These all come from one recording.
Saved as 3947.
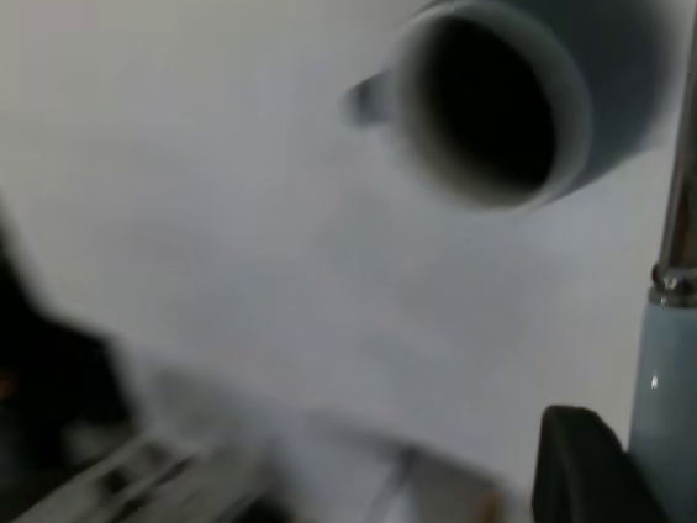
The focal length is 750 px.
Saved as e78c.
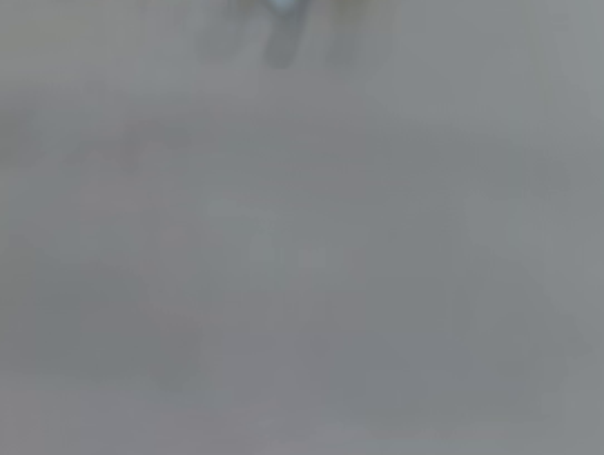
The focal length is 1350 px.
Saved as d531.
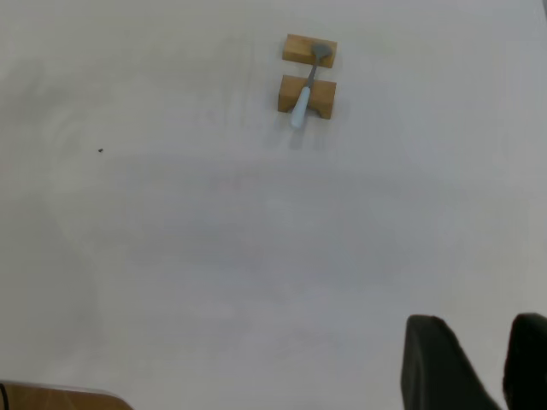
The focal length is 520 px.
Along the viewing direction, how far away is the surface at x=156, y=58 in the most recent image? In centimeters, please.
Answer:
64.0 centimetres
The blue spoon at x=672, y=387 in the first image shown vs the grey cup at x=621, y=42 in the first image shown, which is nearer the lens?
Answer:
The blue spoon
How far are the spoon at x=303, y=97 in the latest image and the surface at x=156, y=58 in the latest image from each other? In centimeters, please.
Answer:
19.5 centimetres
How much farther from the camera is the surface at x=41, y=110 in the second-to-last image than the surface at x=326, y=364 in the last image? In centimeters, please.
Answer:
9.3 centimetres
